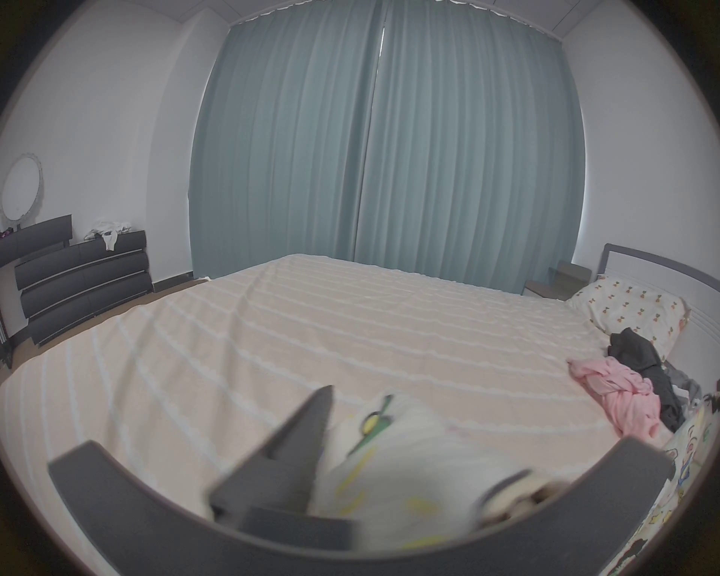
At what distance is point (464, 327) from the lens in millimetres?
480

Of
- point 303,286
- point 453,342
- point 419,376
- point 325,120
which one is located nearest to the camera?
point 419,376

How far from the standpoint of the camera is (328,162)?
3.689 feet

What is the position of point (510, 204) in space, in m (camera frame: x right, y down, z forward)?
(0.988, -0.541, 1.006)

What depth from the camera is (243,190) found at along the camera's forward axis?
1.290 meters

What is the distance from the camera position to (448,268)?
119.9 cm

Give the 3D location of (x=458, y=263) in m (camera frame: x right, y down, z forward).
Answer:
(0.646, -0.155, 1.181)

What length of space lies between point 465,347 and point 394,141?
3.998 feet

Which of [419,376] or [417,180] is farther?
[417,180]

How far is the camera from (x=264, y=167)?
3.966ft

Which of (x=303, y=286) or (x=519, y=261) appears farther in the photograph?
(x=519, y=261)

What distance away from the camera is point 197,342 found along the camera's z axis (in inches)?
11.38

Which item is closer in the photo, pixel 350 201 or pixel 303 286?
pixel 303 286

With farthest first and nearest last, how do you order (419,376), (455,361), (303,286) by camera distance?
(303,286)
(455,361)
(419,376)

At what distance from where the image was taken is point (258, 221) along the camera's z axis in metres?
1.338

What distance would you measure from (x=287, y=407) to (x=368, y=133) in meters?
1.393

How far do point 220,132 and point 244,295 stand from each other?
1745mm

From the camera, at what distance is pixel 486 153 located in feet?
3.083

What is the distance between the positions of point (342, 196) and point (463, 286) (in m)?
0.891

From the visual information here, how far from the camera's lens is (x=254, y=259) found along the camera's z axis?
144.1cm

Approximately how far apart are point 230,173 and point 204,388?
67.76 inches

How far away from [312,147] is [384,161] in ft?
1.608

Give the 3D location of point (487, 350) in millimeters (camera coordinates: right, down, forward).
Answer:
(294, 145, 382)
